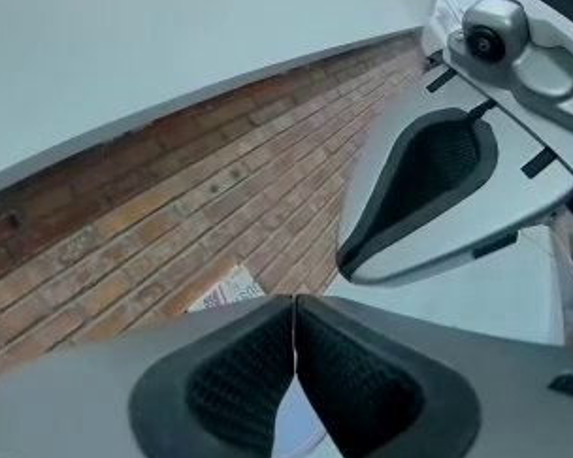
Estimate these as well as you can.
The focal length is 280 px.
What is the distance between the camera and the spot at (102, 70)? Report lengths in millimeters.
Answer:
492
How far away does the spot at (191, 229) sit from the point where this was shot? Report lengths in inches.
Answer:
28.3
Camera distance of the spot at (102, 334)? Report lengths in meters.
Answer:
0.566
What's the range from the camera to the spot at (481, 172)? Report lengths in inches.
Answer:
3.8
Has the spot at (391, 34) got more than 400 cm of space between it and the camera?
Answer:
no
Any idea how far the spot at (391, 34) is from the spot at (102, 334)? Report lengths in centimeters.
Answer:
213.1
